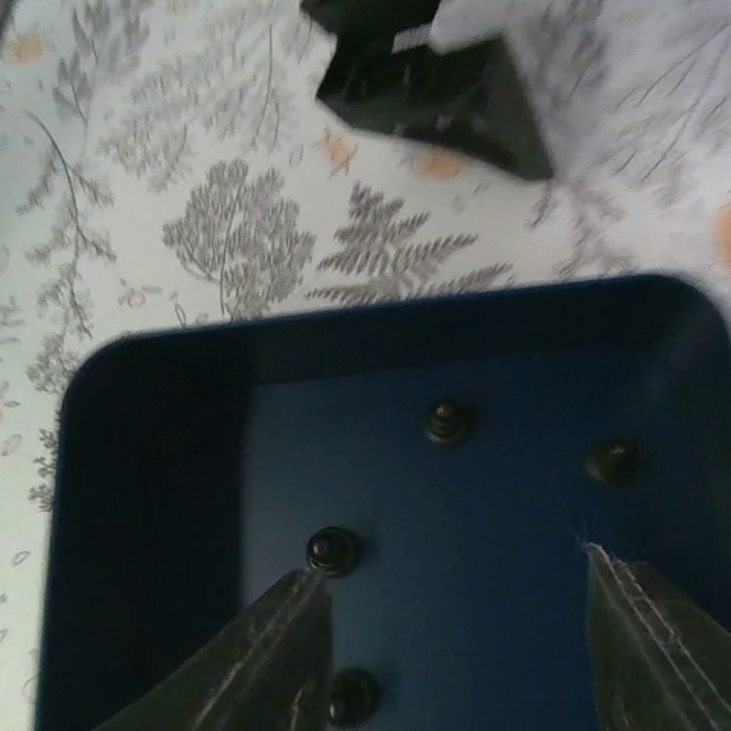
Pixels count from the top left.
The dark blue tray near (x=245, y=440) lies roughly 15.3 cm from the fingertips.
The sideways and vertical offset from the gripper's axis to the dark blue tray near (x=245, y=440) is 8.0 cm to the left and 4.8 cm down.
